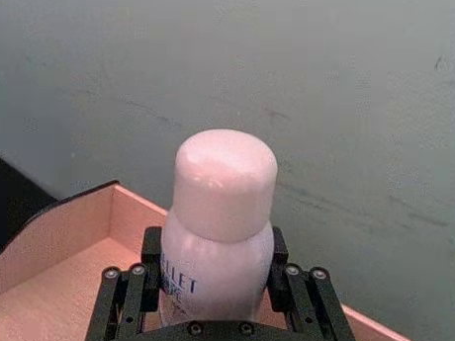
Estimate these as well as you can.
A grasp on the rounded cap requires a jaw opening of about 3 centimeters.
Measured from the camera, the rounded cap is 12 centimeters away.
